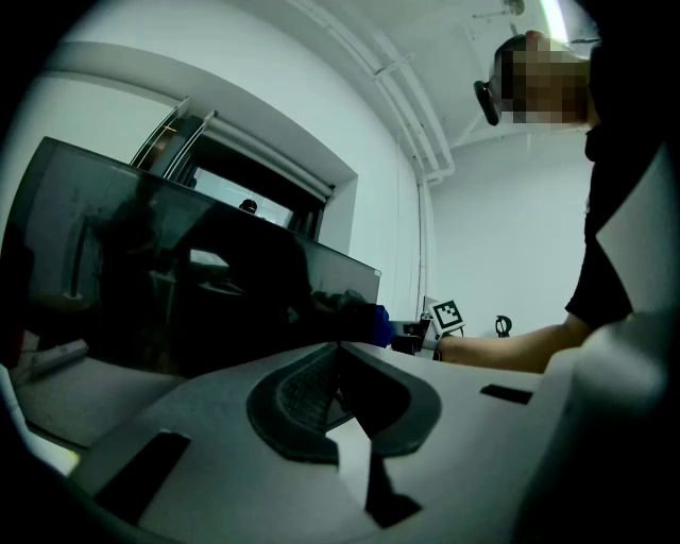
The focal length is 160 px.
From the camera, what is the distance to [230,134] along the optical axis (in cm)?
46.6

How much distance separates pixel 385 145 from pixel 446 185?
1176mm

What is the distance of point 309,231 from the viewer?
873 mm

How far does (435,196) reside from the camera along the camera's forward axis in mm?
1789

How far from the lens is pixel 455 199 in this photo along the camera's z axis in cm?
160.7

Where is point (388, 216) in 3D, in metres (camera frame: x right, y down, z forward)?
(0.324, -0.338, 0.995)

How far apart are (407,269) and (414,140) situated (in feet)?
4.57

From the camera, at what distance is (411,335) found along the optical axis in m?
0.30

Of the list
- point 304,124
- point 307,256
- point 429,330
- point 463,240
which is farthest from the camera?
point 463,240

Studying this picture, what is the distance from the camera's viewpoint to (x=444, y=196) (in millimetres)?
1704

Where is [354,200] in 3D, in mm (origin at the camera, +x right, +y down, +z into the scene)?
(75, -326, 737)

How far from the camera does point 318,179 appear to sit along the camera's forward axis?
0.80m

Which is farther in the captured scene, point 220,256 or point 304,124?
point 304,124

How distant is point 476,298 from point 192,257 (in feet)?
6.34

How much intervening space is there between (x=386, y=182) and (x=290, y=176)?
670 millimetres

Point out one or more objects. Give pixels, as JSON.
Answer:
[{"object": "cloth", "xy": [381, 323]}, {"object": "screen", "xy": [159, 286]}]

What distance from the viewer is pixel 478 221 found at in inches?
54.75

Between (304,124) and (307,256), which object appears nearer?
(307,256)
